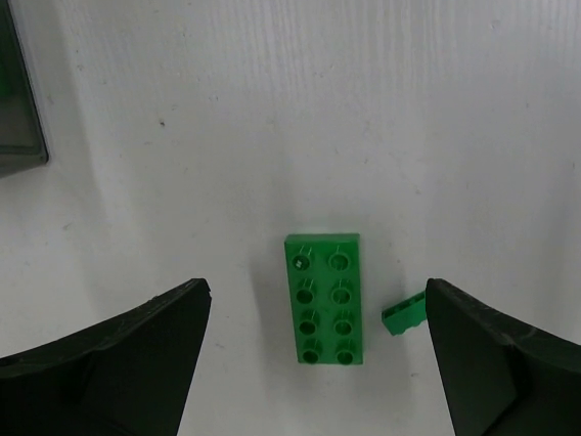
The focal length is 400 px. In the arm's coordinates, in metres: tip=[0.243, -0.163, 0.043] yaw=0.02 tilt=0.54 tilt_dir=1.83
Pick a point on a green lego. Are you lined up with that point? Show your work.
Green lego: pixel (403, 315)
Where the gripper would land: (323, 264)
Offset right in the picture ≈ 0.036 m
Offset up in the picture ≈ -0.025 m
Picture right, in the arm's axes = (cos(yaw), sin(yaw)) = (cos(0.02), sin(0.02)) = (1.000, 0.020)
Picture up, in the arm's axes = (-sin(yaw), cos(yaw)) = (-0.020, 1.000)
Move = offset right × picture right + offset up × picture up = 0.036 × (1.000, 0.020) + (-0.025) × (-0.020, 1.000) = (0.036, -0.024) m
Goal = tip + move = (0.243, -0.163) + (0.036, -0.024) = (0.279, -0.187) m
Distance to move = √(0.036² + (-0.024)²) = 0.043 m
Lined up (within 0.02 m)? 0.043 ≥ 0.02, so no
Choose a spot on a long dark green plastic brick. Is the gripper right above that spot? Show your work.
Long dark green plastic brick: pixel (321, 261)
Where the gripper would land: (323, 264)
Offset right in the picture ≈ -0.001 m
Offset up in the picture ≈ 0.001 m
Picture right, in the arm's axes = (cos(yaw), sin(yaw)) = (cos(0.02), sin(0.02)) = (1.000, 0.020)
Picture up, in the arm's axes = (-sin(yaw), cos(yaw)) = (-0.020, 1.000)
Move = offset right × picture right + offset up × picture up = -0.001 × (1.000, 0.020) + 0.001 × (-0.020, 1.000) = (-0.001, 0.001) m
Goal = tip + move = (0.243, -0.163) + (-0.001, 0.001) = (0.242, -0.162) m
Distance to move = √((-0.001)² + 0.001²) = 0.001 m
Lined up (within 0.02 m)? 0.001 < 0.02, so yes
